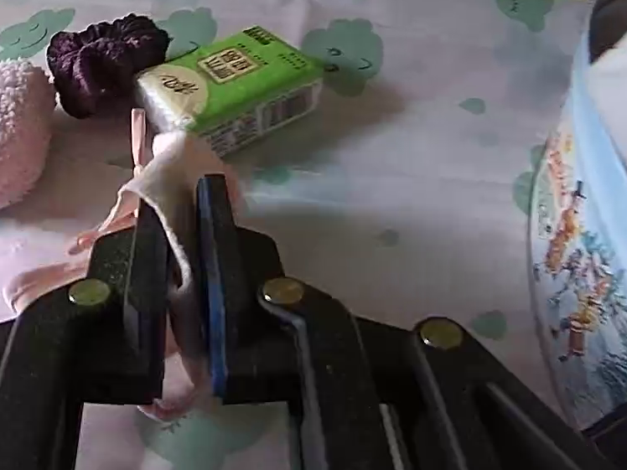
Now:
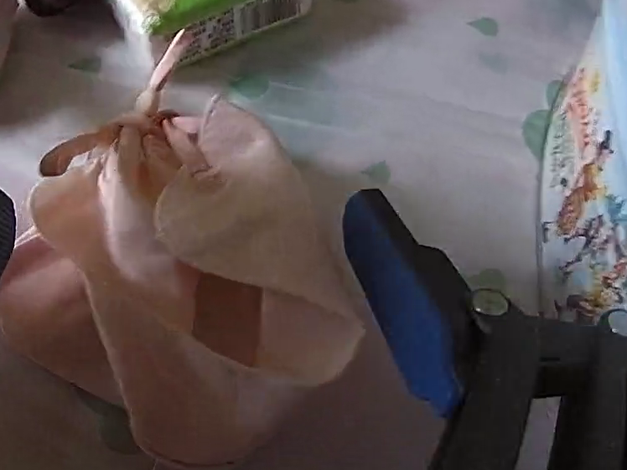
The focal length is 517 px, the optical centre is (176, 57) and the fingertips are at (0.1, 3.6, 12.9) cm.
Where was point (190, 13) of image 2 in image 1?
[220, 115]
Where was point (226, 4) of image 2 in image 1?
[250, 105]
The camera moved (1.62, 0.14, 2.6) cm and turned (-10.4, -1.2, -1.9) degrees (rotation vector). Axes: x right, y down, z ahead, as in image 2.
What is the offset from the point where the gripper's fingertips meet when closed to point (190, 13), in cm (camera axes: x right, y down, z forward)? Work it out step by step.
In image 1: (220, 115)
Lens distortion: small
Without the rotation = (220, 115) rotated by (10.4, 1.2, 1.9) degrees = (230, 22)
Parallax in x = 230 - 190 = 40 px
Pixels from centre = 230 - 176 = 54 px
Depth = (focal length · move right - pixels from centre · move ahead) / parallax = (517 · 1.62 - 54 · 2.6) / 40 = (837.54 - 140.4) / 40 = 697.14 / 40 = 17.4 cm
Right of the camera = (x - centre x) · depth / focal length = (190 - 176) · 17.4 / 517 = 0.5 cm
Down from the camera = (y - centre y) · depth / focal length = (13 - 57) · 17.4 / 517 = -1.5 cm
Offset = (right, down, depth) - fingertips = (0.5, -1.5, 17.4) - (0.1, 3.6, 12.9) = (0.4, -5.1, 4.5) cm
Between the fingers? no
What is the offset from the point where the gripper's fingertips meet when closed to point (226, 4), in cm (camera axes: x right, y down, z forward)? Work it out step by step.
In image 1: (250, 105)
Lens distortion: small
Without the rotation = (250, 105) rotated by (10.4, 1.2, 1.9) degrees = (261, 14)
Parallax in x = 261 - 226 = 35 px
Pixels from centre = 261 - 176 = 85 px
Depth = (focal length · move right - pixels from centre · move ahead) / parallax = (517 · 1.62 - 85 · 2.6) / 35 = (837.54 - 221) / 35 = 616.54 / 35 = 17.6 cm
Right of the camera = (x - centre x) · depth / focal length = (226 - 176) · 17.6 / 517 = 1.7 cm
Down from the camera = (y - centre y) · depth / focal length = (4 - 57) · 17.6 / 517 = -1.8 cm
Offset = (right, down, depth) - fingertips = (1.7, -1.8, 17.6) - (0.1, 3.6, 12.9) = (1.6, -5.4, 4.7) cm
Between the fingers? no
